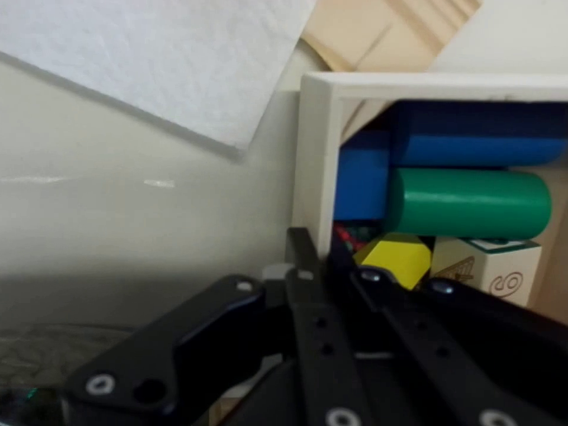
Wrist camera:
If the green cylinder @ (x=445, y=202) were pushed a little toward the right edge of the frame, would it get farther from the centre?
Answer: yes
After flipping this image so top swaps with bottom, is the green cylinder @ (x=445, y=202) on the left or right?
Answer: right
